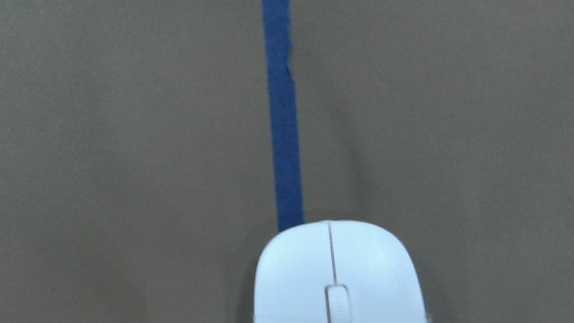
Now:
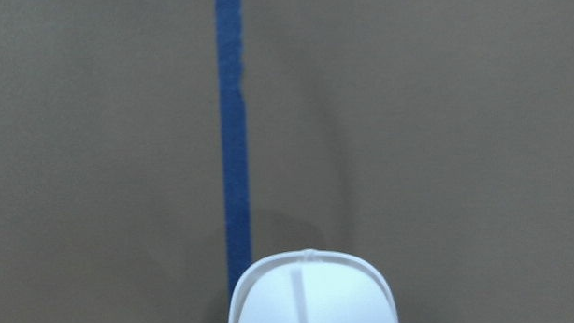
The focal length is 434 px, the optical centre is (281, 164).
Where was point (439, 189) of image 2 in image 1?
[500, 166]
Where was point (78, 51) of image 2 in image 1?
[119, 33]
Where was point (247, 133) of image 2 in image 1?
[297, 113]
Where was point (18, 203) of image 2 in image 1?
[61, 193]
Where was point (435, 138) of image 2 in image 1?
[495, 112]
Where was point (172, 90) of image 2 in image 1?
[218, 70]
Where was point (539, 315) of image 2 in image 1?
out of view
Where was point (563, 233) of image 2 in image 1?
out of view
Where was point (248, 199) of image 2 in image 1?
[299, 182]
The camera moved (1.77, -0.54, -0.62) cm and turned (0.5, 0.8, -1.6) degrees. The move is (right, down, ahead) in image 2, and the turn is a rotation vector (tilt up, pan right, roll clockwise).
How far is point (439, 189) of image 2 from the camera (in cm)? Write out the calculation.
Same point in image 1: (500, 166)
Lens distortion: small
With the camera's turn undone = (500, 166) rotated by (-0.5, -0.8, 1.6) degrees = (492, 176)
Disparity in x = 492 - 439 = 53 px
Pixels from centre = 492 - 281 = 211 px
Depth = (focal length * move right - pixels from centre * move ahead) / disparity = (434 * 1.77 - 211 * (-0.62)) / 53 = (768.18 - (-130.82)) / 53 = 899 / 53 = 17.0 cm
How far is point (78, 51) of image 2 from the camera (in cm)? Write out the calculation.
Same point in image 1: (119, 33)
Lens distortion: small
With the camera's turn undone = (119, 33) rotated by (-0.5, -0.8, 1.6) degrees = (116, 32)
Disparity in x = 116 - 78 = 38 px
Pixels from centre = 116 - 281 = -165 px
Depth = (focal length * move right - pixels from centre * move ahead) / disparity = (434 * 1.77 - (-165) * (-0.62)) / 38 = (768.18 - 102.3) / 38 = 665.88 / 38 = 17.5 cm
